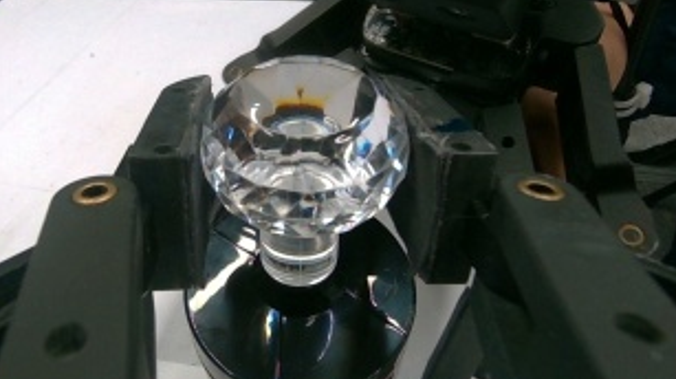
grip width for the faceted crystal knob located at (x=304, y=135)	0.03 metres
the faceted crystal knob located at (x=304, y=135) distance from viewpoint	0.08 metres
